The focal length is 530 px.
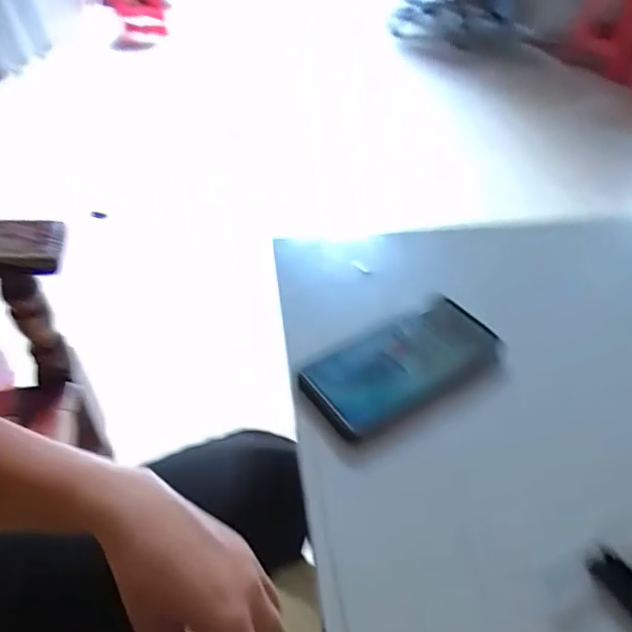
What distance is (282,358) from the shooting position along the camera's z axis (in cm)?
202.8

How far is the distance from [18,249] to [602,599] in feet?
2.069

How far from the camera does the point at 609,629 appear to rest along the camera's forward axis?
1.020ft

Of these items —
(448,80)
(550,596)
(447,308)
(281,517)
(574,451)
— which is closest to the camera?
(550,596)

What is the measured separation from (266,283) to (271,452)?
124.2 centimetres

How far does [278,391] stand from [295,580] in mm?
1621

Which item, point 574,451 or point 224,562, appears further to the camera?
point 574,451

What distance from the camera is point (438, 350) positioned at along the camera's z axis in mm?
453

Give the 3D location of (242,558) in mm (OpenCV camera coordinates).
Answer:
(-44, 144, 316)

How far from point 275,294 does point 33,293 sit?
1160 millimetres

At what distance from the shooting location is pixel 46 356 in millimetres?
735

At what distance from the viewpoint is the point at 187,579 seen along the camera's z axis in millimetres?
293

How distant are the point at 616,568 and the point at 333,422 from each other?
20.1 cm

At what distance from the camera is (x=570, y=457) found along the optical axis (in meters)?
0.603

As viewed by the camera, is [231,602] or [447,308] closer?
[231,602]

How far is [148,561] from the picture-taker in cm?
29.4

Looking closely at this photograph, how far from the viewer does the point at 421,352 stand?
0.451 metres

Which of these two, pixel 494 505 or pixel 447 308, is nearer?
pixel 447 308

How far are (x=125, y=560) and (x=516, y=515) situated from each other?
49.6 centimetres

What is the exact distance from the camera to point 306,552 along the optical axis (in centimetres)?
53.1

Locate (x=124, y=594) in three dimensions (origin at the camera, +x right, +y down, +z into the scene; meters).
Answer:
(-0.106, 0.154, 0.294)

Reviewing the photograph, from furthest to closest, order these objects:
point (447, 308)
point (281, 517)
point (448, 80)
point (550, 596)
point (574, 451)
point (448, 80) > point (574, 451) > point (281, 517) > point (447, 308) > point (550, 596)

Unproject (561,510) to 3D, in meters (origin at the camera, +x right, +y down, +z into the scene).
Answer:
(0.282, 0.224, 0.612)
